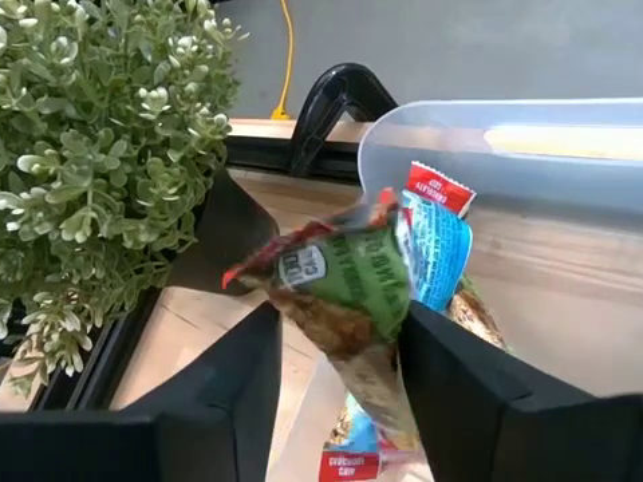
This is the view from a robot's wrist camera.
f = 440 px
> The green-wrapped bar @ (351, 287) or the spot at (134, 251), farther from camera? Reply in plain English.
I'd go with the spot at (134, 251).
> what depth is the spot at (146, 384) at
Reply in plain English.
0.310 m or so.
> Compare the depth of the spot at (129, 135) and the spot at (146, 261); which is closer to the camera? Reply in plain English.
The spot at (129, 135) is the nearer one.
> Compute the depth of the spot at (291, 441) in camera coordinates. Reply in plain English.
It's about 0.234 m away.
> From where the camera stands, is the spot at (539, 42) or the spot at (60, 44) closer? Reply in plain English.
That would be the spot at (60, 44).
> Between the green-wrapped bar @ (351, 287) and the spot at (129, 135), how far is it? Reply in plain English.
roughly 0.110 m
